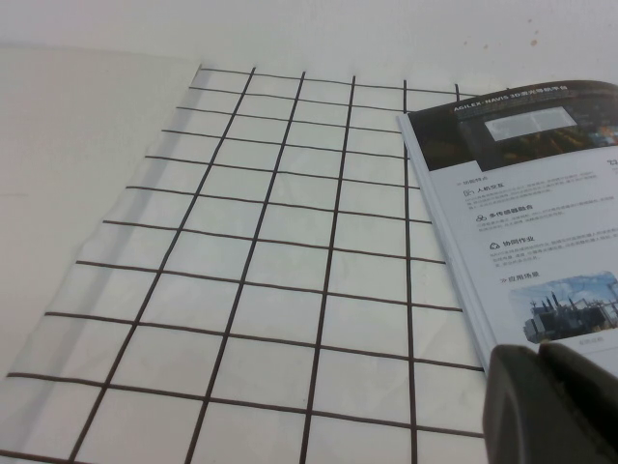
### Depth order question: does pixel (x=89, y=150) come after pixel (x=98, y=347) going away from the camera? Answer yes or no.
Yes.

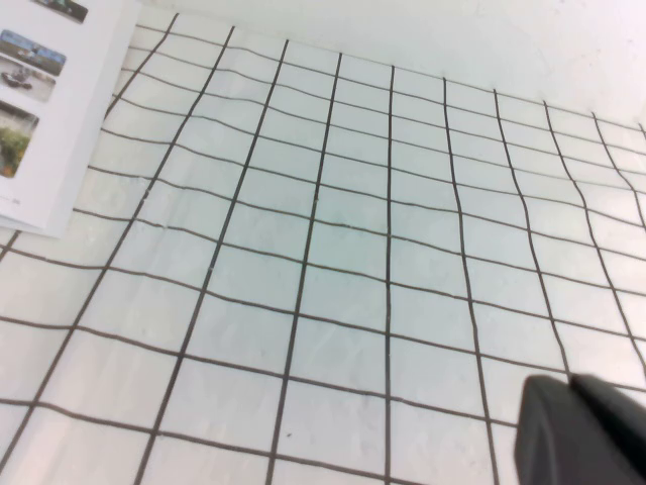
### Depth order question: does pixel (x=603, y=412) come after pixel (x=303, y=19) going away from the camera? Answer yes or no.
No.

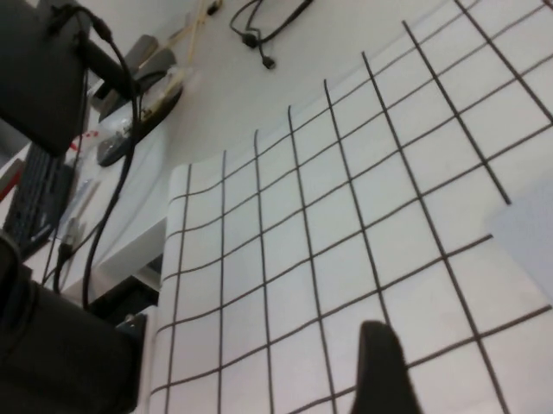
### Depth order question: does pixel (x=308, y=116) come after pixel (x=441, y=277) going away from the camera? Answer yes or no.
Yes.

